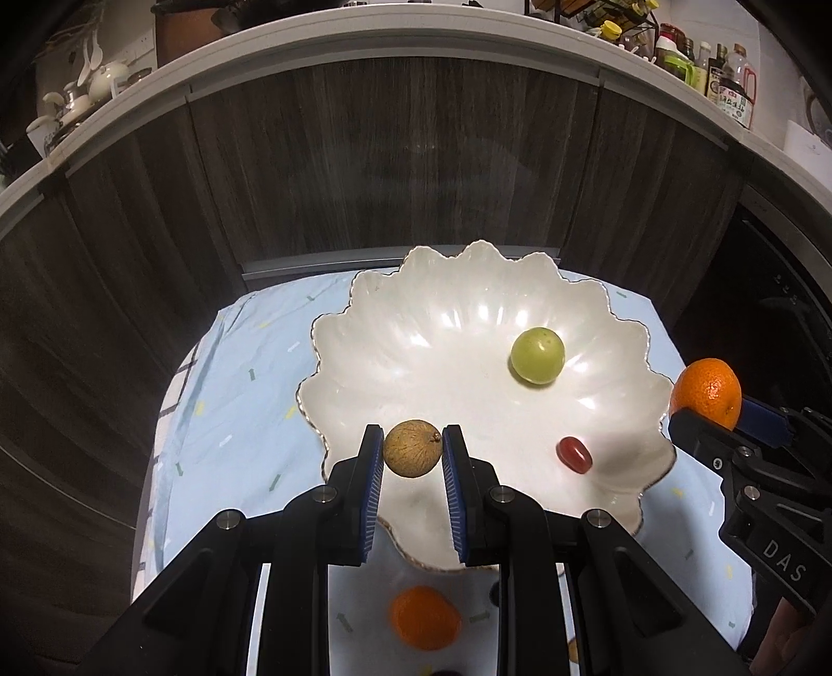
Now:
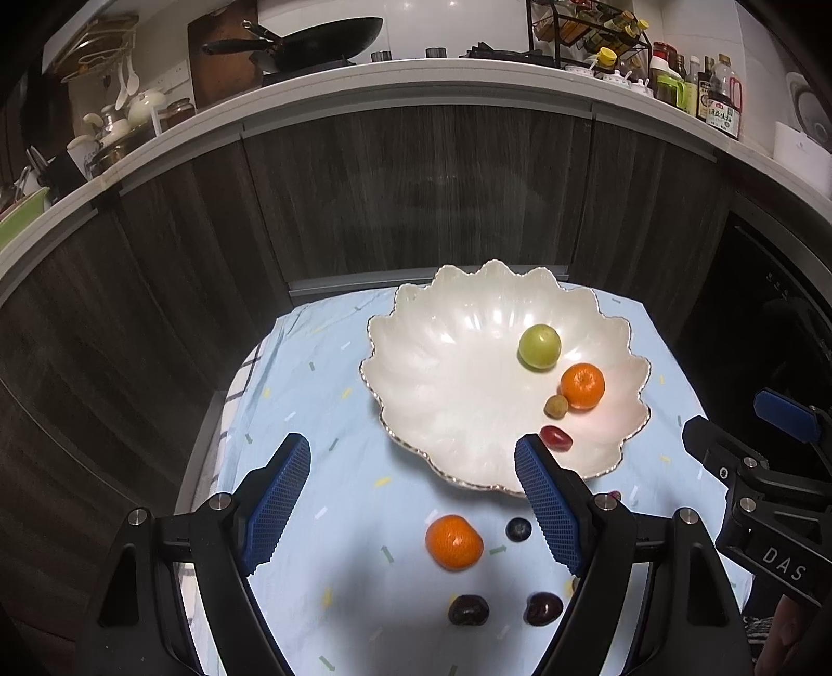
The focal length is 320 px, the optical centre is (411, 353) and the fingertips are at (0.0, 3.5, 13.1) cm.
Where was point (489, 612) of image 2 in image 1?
out of view
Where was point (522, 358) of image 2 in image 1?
[515, 368]
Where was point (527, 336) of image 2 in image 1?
[522, 342]
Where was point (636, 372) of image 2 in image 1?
[657, 394]
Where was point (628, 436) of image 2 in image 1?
[650, 481]
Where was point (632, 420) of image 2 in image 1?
[653, 459]
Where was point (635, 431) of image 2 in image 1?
[659, 475]
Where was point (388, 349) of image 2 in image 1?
[340, 357]
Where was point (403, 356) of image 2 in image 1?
[361, 365]
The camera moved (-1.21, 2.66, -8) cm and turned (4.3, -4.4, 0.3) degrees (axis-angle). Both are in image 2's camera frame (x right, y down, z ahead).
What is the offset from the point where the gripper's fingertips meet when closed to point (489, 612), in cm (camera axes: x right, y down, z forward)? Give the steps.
Match in image 1: out of view, so can't triangulate
Depth by eye ≈ 17.3 cm
Right of the camera ≈ 5.7 cm
Down from the camera ≈ 19.1 cm
Offset = (right, down, depth) − fingertips = (5.7, 19.1, 17.3) − (0.0, 3.5, 13.1) = (5.7, 15.6, 4.2) cm
Between the fingers? no
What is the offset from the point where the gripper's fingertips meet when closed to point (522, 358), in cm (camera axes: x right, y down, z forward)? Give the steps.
Match in image 1: (515, 368)
Lens distortion: small
Corrected for the turn = (515, 368) rotated by (-4.3, 4.4, -0.3) degrees = (544, 392)
Parallax in y = 392 − 358 = 34 px
Pixels from centre = 392 − 353 = 39 px
Depth = (focal length × move down − pixels from centre × move ahead) / parallax = (320 × 2.66 − 39 × (-8)) / 34 = (851.2 − (-312)) / 34 = 1163.2 / 34 = 34.2 cm
Right of the camera ≈ 12.4 cm
Down from the camera ≈ 0.5 cm
Offset = (right, down, depth) − fingertips = (12.4, 0.5, 34.2) − (0.0, 3.5, 13.1) = (12.4, -3.0, 21.1) cm
Between the fingers? no
